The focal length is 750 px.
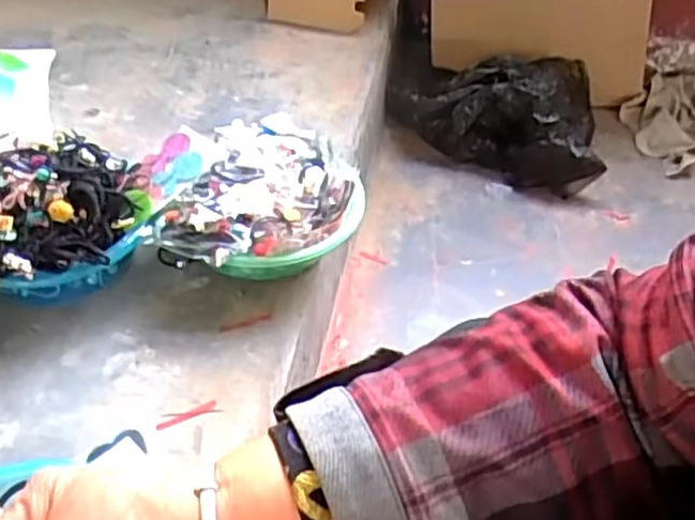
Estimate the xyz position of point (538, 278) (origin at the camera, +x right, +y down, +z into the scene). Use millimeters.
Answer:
(295, 28, 1170)

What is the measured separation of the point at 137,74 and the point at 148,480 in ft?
2.49

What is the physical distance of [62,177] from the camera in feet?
2.55

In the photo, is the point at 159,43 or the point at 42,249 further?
the point at 159,43

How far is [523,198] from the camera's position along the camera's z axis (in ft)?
4.33

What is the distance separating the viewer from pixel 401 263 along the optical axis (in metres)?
1.20

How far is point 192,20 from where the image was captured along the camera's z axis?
1.40 m

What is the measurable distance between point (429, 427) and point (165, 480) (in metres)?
0.43

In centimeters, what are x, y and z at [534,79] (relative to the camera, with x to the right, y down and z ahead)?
(33.7, -32.5, 134.2)

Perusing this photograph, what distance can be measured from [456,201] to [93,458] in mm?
786

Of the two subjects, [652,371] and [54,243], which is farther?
[54,243]

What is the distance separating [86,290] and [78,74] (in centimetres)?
54.9

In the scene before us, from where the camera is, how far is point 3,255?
73.2 cm

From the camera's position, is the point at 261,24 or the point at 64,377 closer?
the point at 64,377

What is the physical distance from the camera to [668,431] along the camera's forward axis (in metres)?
0.32

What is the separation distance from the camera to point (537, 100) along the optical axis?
4.296 ft

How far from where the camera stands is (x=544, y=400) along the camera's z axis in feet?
1.09

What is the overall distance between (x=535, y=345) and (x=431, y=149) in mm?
1104

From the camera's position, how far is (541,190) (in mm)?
1323

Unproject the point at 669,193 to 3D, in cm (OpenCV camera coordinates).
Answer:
(58.2, -12.2, 135.9)

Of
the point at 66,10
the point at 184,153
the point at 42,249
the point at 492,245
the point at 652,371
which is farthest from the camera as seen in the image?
the point at 66,10

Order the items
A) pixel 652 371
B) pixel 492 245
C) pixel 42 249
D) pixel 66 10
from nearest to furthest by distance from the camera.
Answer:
1. pixel 652 371
2. pixel 42 249
3. pixel 492 245
4. pixel 66 10

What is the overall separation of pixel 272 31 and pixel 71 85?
1.270 ft
